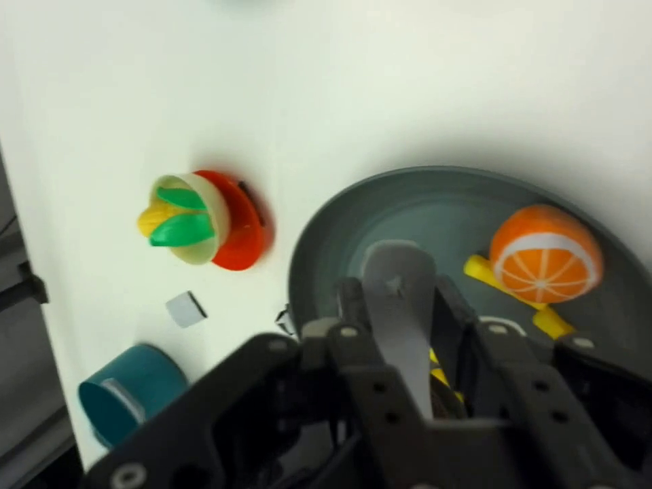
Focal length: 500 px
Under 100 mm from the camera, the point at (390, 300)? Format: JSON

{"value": false}

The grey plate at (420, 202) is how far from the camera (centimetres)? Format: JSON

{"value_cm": 34.0}

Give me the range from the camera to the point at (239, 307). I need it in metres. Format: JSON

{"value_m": 0.507}

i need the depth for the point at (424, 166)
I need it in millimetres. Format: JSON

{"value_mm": 312}

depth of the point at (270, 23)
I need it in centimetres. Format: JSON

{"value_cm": 33.9}

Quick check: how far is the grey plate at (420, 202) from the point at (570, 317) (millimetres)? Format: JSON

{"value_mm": 120}

